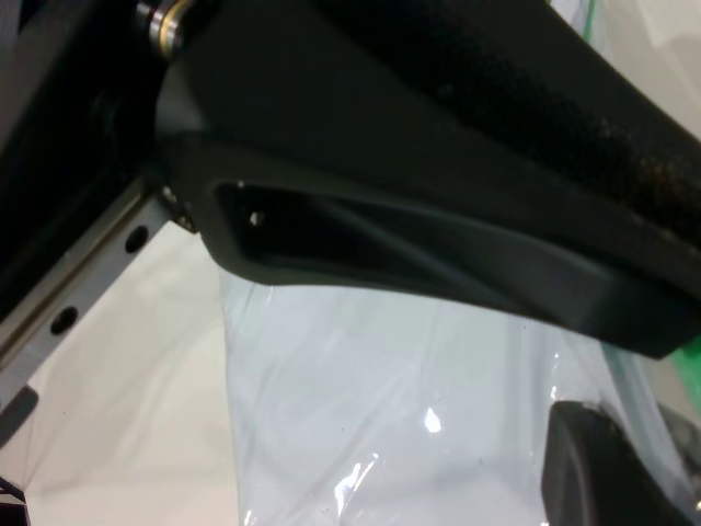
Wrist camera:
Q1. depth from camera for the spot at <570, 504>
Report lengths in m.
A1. roughly 0.092 meters

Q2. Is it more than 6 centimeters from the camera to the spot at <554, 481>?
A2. yes

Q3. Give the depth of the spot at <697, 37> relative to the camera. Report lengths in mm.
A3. roughly 201 millimeters

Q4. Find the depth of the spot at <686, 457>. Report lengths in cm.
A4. roughly 10.9 centimeters

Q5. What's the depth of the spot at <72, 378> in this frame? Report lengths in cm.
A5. roughly 43.9 centimeters

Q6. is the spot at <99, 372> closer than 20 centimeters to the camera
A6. no

